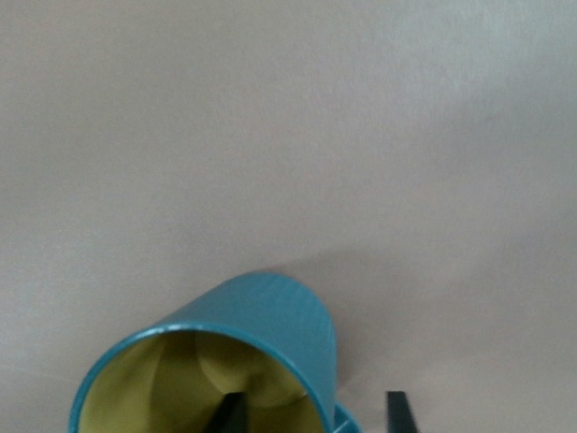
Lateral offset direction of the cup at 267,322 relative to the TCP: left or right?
Left
